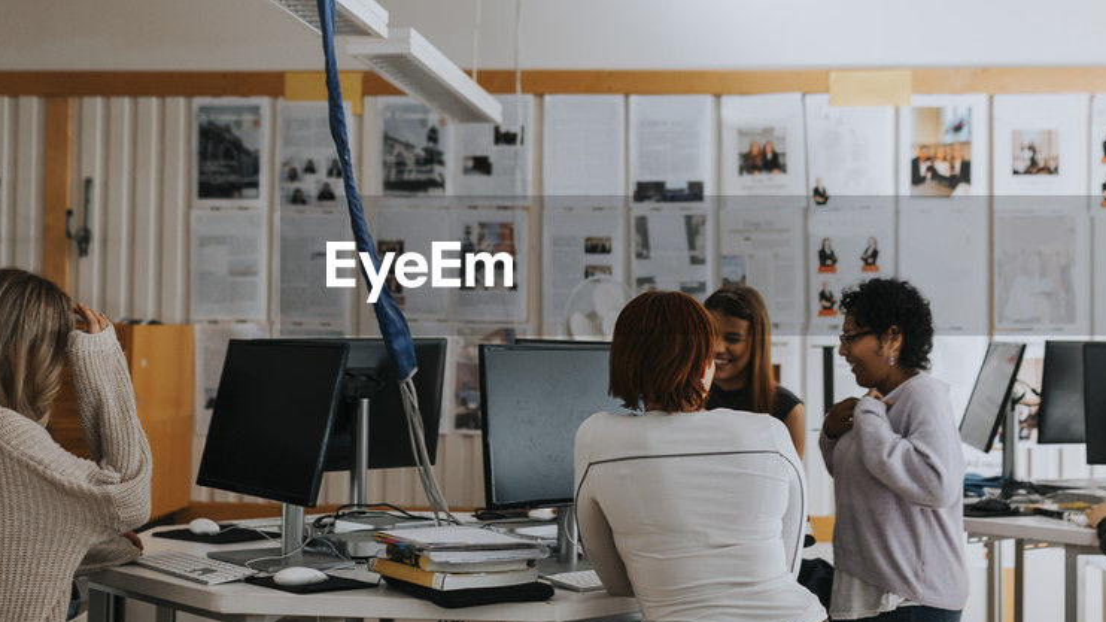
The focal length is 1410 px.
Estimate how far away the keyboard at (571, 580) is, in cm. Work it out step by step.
Edges: (544, 580), (598, 575)
Real span ≈ 11.7 cm
Apparent span = √((598 − 544)² + (580 − 575)²) = 54 px
Distance from the camera = focal length × real span ÷ apparent span = 1410 × 11.7 ÷ 54 = 305.5 cm
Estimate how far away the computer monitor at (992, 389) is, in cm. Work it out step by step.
Edges: (1008, 342), (971, 446)
Real span ≈ 37.0 cm
Apparent span = √((1008 − 971)² + (446 − 342)²) = 110 px
Distance from the camera = focal length × real span ÷ apparent span = 1410 × 37.0 ÷ 110 = 474.3 cm
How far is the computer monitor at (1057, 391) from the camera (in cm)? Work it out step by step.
Edges: (1061, 340), (1060, 444)
Real span ≈ 34.0 cm
Apparent span = √((1061 − 1060)² + (444 − 340)²) = 104 px
Distance from the camera = focal length × real span ÷ apparent span = 1410 × 34.0 ÷ 104 = 461.0 cm
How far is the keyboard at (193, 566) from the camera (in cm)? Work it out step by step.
Edges: (143, 553), (242, 580)
Real span ≈ 22.9 cm
Apparent span = √((242 − 143)² + (580 − 553)²) = 103 px
Distance from the camera = focal length × real span ÷ apparent span = 1410 × 22.9 ÷ 103 = 313.5 cm
